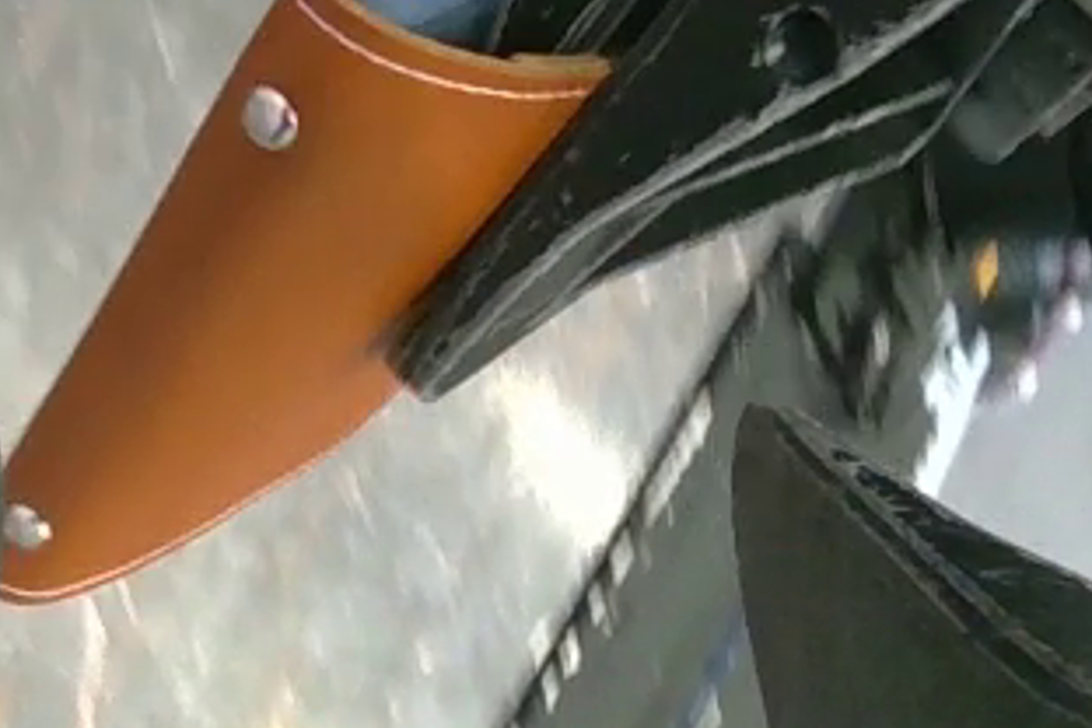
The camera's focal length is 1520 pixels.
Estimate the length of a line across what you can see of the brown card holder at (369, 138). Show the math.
Real span ≈ 3.2 cm
Opposite edges: (163, 196), (386, 342)
Apparent span = √((386 − 163)² + (342 − 196)²) = 267 px
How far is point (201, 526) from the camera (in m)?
0.204
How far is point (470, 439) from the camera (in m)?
0.414
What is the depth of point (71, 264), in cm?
33.4
